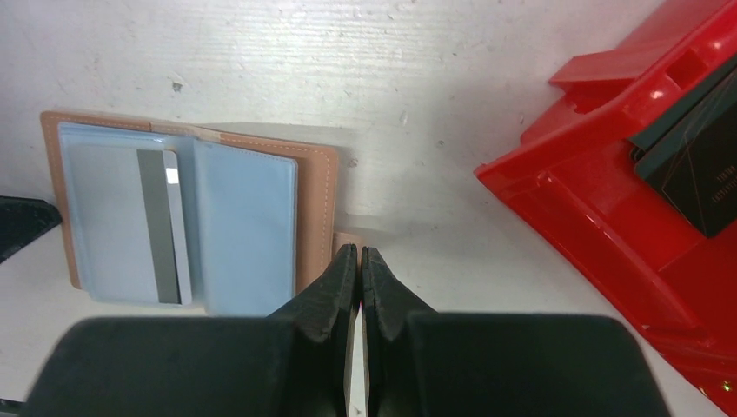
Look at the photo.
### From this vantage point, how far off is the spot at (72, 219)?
Looks like 20.2 centimetres.

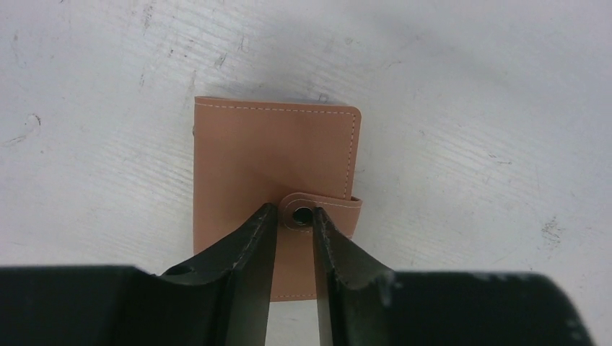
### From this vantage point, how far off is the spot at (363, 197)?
Looks like 17.2 centimetres.

